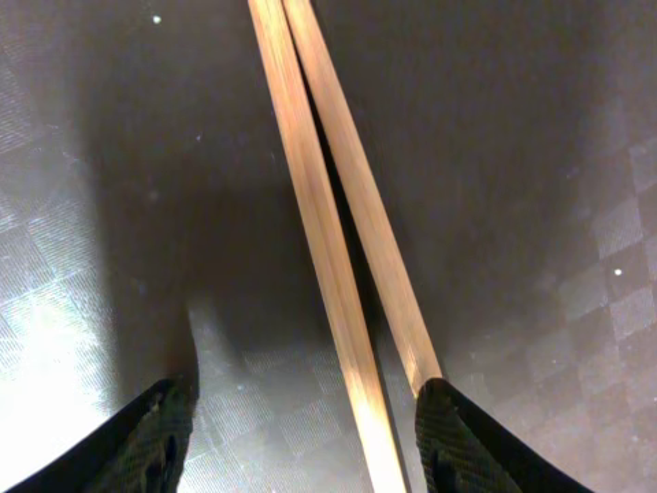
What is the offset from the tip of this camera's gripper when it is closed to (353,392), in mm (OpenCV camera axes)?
(14, 0, 10)

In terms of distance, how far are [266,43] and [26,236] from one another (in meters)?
0.058

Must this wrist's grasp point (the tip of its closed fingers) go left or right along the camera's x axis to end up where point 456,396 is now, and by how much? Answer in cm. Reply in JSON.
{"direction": "right", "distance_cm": 3.2}

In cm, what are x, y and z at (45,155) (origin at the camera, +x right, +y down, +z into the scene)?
(-5.2, -1.7, 7.7)

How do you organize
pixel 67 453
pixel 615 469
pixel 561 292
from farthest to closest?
pixel 615 469 > pixel 561 292 > pixel 67 453

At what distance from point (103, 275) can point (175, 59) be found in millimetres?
44

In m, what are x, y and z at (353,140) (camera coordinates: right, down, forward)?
(0.005, -0.021, 0.089)

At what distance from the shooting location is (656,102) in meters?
0.107

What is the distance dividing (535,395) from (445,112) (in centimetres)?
7.8

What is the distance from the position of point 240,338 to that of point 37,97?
2.37 inches

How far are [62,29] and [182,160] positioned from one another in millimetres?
30

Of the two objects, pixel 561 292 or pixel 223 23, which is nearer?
pixel 223 23

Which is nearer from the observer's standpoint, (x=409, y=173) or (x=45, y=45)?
(x=45, y=45)

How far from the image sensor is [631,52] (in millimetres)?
102

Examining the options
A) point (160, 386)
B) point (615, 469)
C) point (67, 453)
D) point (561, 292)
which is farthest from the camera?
point (615, 469)

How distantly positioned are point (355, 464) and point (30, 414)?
0.075m

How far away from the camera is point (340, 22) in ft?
0.278

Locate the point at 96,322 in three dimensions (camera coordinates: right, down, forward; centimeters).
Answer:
(-4.7, 1.5, 8.7)

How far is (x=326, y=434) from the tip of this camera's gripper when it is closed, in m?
0.018

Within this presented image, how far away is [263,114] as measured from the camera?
0.085 m

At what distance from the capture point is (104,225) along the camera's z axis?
0.083m

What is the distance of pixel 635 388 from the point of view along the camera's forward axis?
0.128 meters

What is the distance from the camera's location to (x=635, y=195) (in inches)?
4.41

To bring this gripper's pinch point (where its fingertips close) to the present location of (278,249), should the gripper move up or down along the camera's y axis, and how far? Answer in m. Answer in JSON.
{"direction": "up", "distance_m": 0.033}

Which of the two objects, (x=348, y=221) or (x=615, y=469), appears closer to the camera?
(x=348, y=221)

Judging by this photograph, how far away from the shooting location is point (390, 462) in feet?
0.367

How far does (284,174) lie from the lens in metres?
0.089
